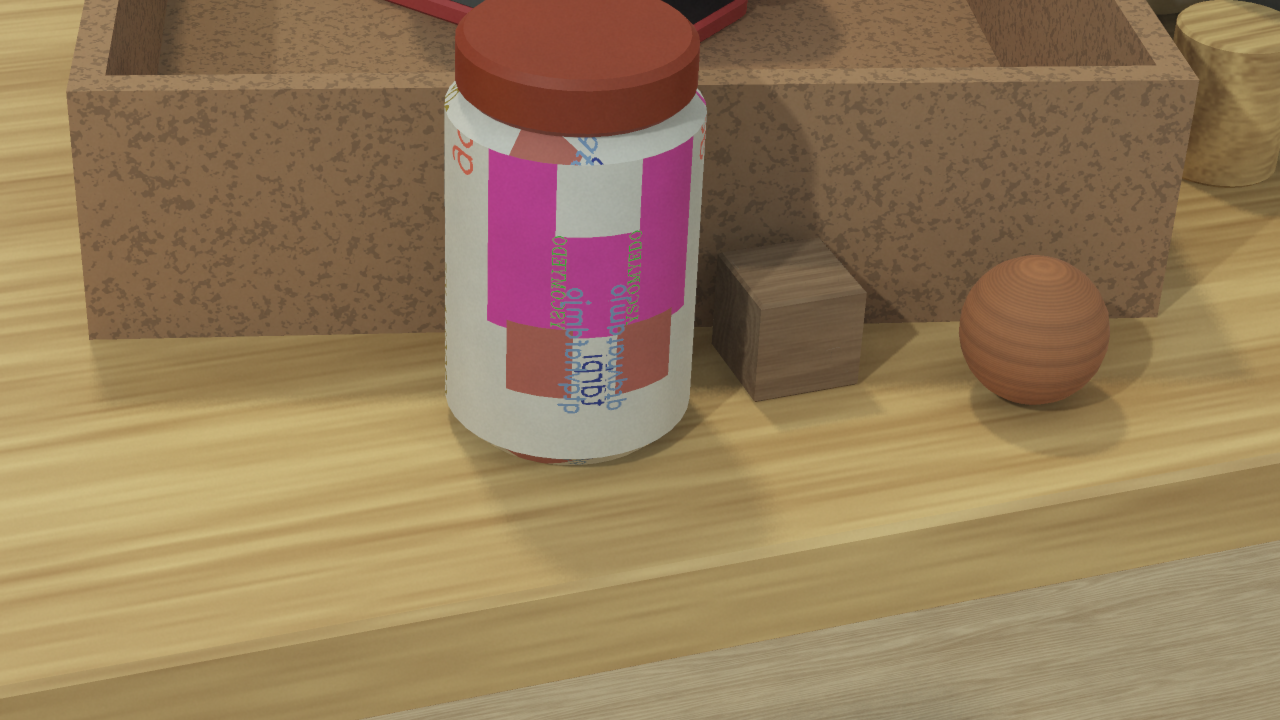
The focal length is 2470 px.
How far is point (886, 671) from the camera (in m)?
1.976
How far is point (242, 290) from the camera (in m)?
0.670
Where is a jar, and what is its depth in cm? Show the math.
Position in the image: (572, 225)
Edges: (445, 232), (699, 232)
Apparent size = 699 - 445 = 254 px
Physical size ≈ 6.3 cm
Depth = focal length · physical size / apparent size = 2470 · 6.3 / 254 = 61.3 cm
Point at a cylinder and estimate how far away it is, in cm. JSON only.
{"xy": [1232, 91], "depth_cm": 75.6}
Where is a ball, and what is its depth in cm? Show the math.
Position in the image: (1034, 330)
Edges: (959, 330), (1109, 330)
Apparent size = 1109 - 959 = 150 px
Physical size ≈ 3.9 cm
Depth = focal length · physical size / apparent size = 2470 · 3.9 / 150 = 64.2 cm
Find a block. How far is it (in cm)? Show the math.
Position in the image: (788, 319)
Edges: (778, 244), (800, 393)
Apparent size = √((800 - 778)² + (393 - 244)²) = 151 px
Physical size ≈ 4.1 cm
Depth = focal length · physical size / apparent size = 2470 · 4.1 / 151 = 67.1 cm
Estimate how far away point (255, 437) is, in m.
0.636
